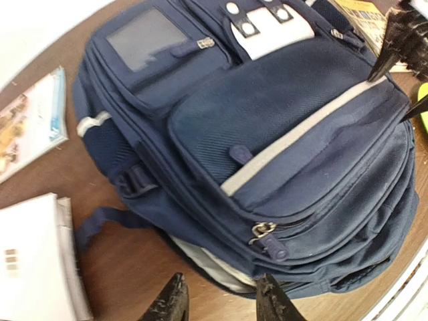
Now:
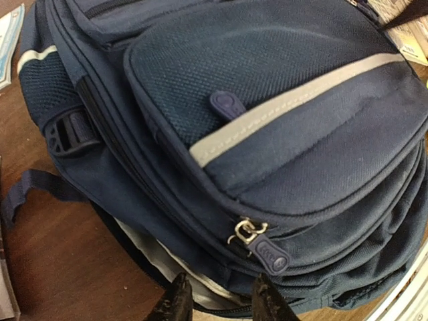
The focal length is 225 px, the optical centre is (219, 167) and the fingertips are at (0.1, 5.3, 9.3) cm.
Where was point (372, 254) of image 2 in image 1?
[357, 249]
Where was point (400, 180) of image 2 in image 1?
[381, 190]
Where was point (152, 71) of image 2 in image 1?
[189, 137]
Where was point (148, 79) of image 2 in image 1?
[188, 142]
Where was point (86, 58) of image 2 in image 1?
[139, 127]
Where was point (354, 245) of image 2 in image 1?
[342, 242]
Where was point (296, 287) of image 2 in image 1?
[298, 273]
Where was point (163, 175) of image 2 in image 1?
[205, 205]
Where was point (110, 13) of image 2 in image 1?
[148, 88]
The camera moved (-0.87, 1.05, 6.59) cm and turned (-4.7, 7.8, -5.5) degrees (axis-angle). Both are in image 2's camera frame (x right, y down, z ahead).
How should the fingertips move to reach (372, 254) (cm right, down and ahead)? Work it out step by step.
In image 1: (357, 249)
Lens distortion: significant, but it mostly cancels in the depth
Without the rotation = (357, 249) rotated by (4.7, -7.8, 5.5) degrees = (308, 234)
Shift in x = 308 − 372 = -64 px
Pixels from centre = 308 − 219 = 89 px
Depth = (focal length × move right − pixels from centre × move ahead) / shift = (225 × (-0.87) − 89 × 6.59) / (-64) = (-195.75 − 586.51) / (-64) = -782.26 / (-64) = 12.2 cm
Right of the camera ≈ 10.4 cm
Down from the camera ≈ 6.0 cm
From the fingertips = (right, down, depth) − fingertips = (10.4, 6.0, 12.2) − (0.1, 5.3, 9.3) = (10.3, 0.7, 2.9) cm
Between the fingers? no
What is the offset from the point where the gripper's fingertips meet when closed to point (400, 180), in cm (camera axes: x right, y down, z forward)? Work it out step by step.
In image 1: (381, 190)
Lens distortion: too large to triangulate
Depth by eye ≈ 12.4 cm
Right of the camera ≈ 12.9 cm
Down from the camera ≈ 0.9 cm
From the fingertips = (right, down, depth) − fingertips = (12.9, 0.9, 12.4) − (0.1, 5.3, 9.3) = (12.8, -4.4, 3.1) cm
Between the fingers? no
